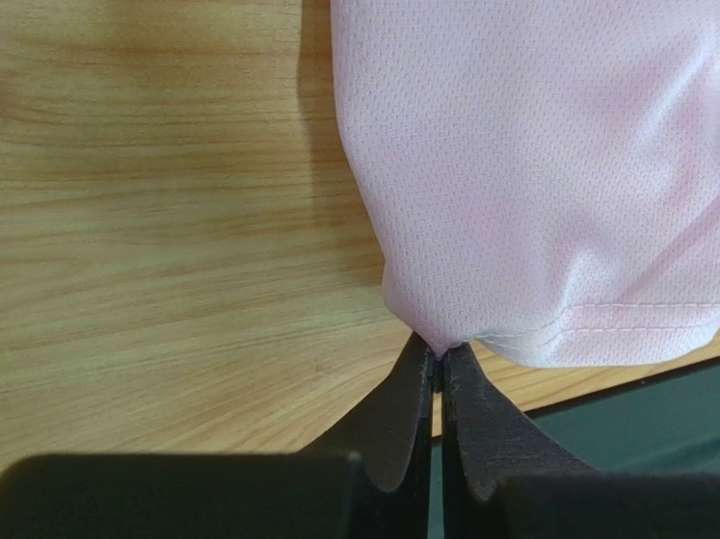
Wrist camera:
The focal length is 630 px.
Of the two, the spot at pixel (104,288) and the spot at pixel (70,61), which one is farther back? The spot at pixel (104,288)
The spot at pixel (242,7) or the spot at pixel (250,307), farther from camera? The spot at pixel (250,307)
the depth at the spot at pixel (135,357)? Roughly 14.3 centimeters
which one closer to camera, the spot at pixel (447,175) or the spot at pixel (316,408)? The spot at pixel (447,175)
Measure the spot at pixel (135,357) to the spot at pixel (250,307), straight line. Roughly 2.6 centimeters
